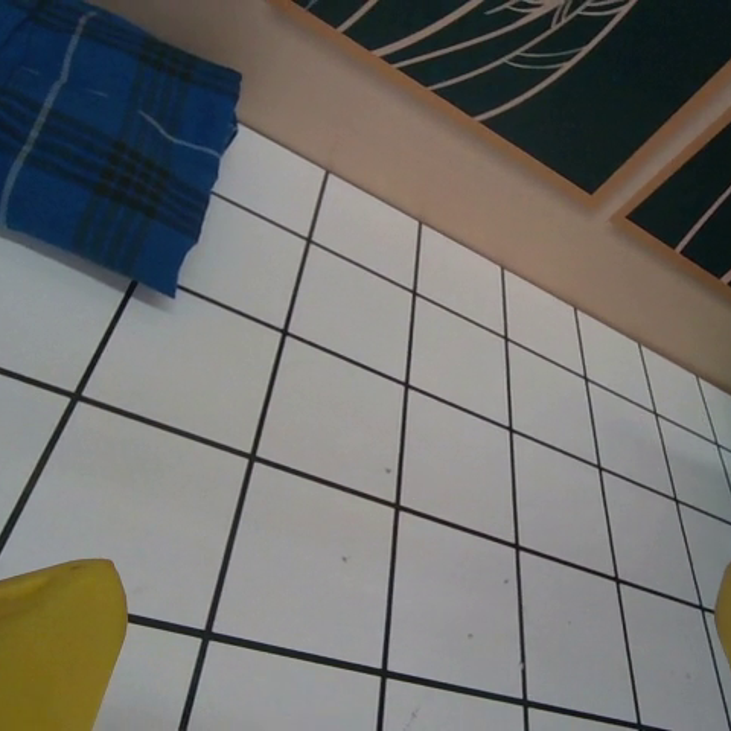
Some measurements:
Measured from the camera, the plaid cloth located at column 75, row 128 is 0.337 m away.
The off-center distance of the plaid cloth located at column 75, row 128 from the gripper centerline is 0.192 m to the left.
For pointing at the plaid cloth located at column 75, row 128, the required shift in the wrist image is up.
